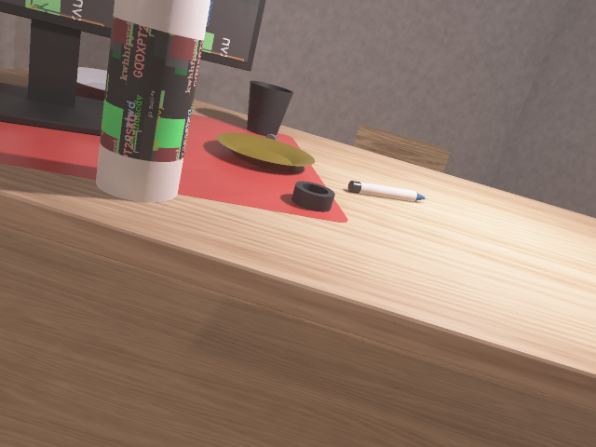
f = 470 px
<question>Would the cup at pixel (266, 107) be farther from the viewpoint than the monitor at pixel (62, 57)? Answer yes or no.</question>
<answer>yes</answer>
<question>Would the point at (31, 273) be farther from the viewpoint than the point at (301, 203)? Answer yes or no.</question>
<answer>yes</answer>
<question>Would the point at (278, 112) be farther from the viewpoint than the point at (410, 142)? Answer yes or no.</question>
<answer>no</answer>
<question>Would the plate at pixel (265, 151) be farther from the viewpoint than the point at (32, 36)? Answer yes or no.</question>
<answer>yes</answer>
